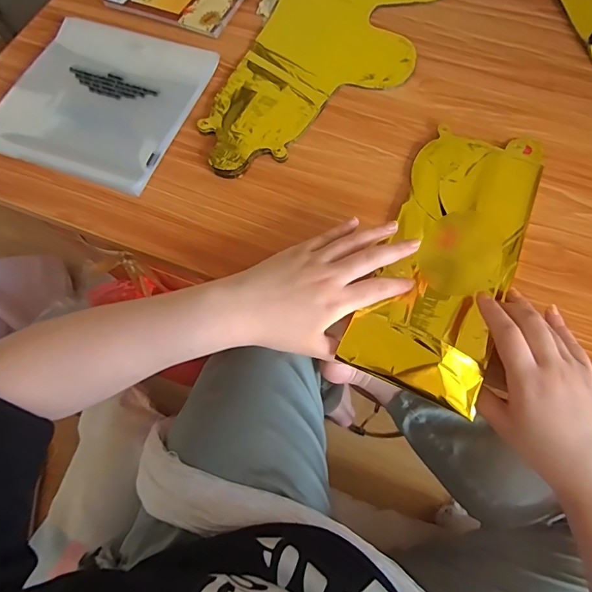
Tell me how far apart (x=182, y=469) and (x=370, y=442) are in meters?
0.59

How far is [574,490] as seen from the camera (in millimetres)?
294

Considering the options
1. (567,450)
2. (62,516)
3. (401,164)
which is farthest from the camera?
(62,516)

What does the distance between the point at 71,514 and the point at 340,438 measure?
603 millimetres

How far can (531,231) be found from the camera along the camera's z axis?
1.268 feet

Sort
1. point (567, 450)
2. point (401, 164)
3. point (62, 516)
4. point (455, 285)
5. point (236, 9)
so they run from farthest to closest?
point (62, 516)
point (236, 9)
point (401, 164)
point (455, 285)
point (567, 450)

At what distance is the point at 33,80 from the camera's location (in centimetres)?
49.2

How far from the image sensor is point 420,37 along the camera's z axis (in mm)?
481

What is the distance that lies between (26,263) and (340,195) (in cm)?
109.7

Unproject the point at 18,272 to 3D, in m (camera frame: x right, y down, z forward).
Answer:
(-0.714, -0.065, 1.156)

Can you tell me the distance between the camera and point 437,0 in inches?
19.69

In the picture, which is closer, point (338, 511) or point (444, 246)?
point (444, 246)

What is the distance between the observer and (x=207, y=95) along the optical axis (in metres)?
0.48

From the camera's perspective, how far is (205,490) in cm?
51.3

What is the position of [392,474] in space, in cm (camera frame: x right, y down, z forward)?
(22.4, 40.7, 98.5)

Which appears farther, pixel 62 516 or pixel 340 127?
pixel 62 516

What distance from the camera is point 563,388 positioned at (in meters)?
0.29

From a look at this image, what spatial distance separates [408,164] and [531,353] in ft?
0.74

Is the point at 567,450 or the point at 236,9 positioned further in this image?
the point at 236,9

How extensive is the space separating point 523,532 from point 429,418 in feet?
0.54

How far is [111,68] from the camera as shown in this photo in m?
0.50

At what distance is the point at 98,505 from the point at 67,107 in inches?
19.59

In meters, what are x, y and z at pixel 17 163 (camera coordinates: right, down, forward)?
(-0.291, -0.141, 0.460)
